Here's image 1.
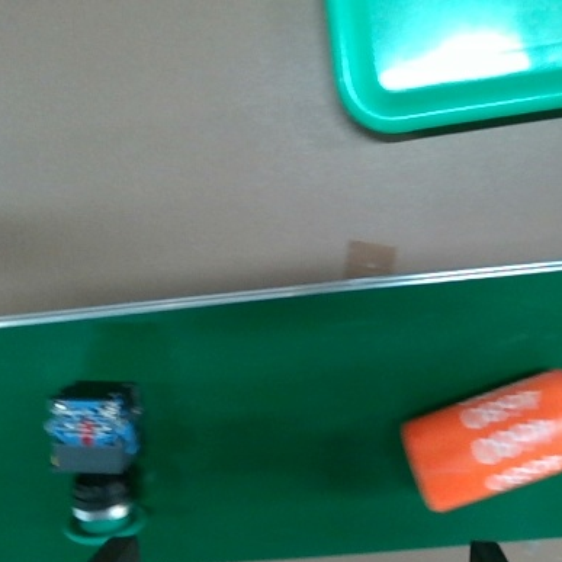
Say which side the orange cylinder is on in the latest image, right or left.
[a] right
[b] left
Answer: [a] right
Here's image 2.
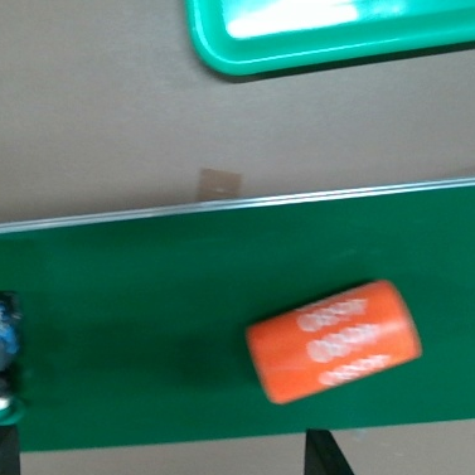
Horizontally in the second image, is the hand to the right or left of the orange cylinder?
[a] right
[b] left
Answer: [b] left
